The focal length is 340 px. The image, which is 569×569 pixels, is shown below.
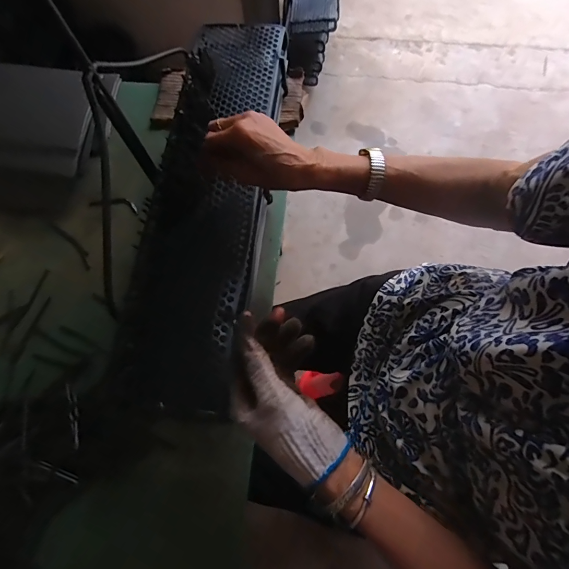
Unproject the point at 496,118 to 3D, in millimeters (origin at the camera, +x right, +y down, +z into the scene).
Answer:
(807, -632, 1296)

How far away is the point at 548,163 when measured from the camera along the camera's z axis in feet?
0.87

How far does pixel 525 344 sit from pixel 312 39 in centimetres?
129.4

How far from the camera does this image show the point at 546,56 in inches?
55.21

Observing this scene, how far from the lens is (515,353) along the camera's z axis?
23.1 centimetres

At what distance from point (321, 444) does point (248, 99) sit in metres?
0.47

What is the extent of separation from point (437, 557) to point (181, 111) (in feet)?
1.88

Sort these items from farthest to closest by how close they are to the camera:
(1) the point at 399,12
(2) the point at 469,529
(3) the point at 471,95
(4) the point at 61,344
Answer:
1. (1) the point at 399,12
2. (3) the point at 471,95
3. (4) the point at 61,344
4. (2) the point at 469,529

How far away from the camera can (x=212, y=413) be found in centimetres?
36.7

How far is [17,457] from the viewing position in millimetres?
409

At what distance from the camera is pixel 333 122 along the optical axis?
1.37 metres

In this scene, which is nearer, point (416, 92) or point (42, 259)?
point (42, 259)

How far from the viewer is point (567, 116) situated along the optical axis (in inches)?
50.40

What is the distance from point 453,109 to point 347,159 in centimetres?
126.6

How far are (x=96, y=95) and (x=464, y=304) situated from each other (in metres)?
0.46

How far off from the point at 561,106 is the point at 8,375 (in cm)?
186.0

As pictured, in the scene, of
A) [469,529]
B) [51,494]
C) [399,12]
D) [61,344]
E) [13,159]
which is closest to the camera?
[469,529]

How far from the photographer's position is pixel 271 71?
0.52 metres

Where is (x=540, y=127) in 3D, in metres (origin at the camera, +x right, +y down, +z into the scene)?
(0.955, -0.588, 1.273)

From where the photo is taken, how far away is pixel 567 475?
19.4cm

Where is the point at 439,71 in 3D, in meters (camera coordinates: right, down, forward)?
(0.666, -0.913, 1.462)

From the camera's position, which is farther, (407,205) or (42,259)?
(42,259)

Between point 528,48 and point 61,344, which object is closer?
point 61,344
